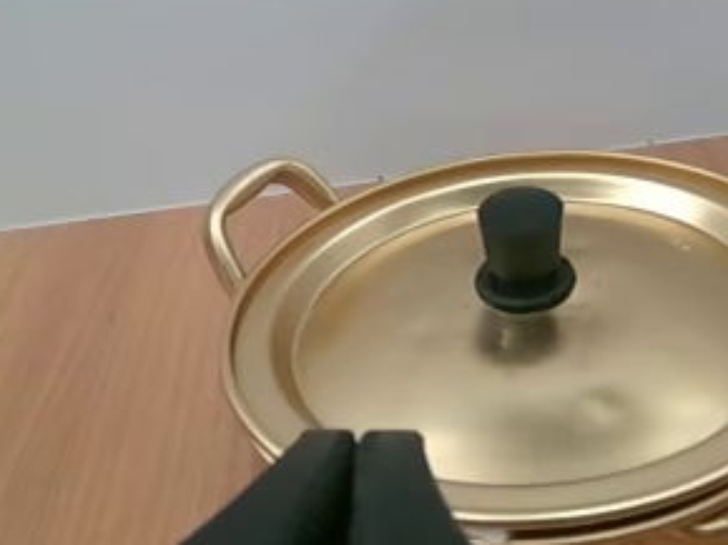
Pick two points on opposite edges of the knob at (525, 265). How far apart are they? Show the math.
True size ≈ 3.2 cm
Edges: (525, 187), (525, 312)
Apparent size = 312 - 187 = 125 px
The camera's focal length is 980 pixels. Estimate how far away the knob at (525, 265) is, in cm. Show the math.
Distance from the camera = focal length × true size / apparent size = 980 × 3.2 / 125 = 25.1 cm
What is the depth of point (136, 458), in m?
0.34
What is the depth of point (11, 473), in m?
0.34
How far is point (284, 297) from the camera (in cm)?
26.7
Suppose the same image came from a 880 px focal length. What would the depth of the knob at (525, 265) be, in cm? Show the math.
Distance from the camera = focal length × true size / apparent size = 880 × 3.2 / 125 = 22.5 cm
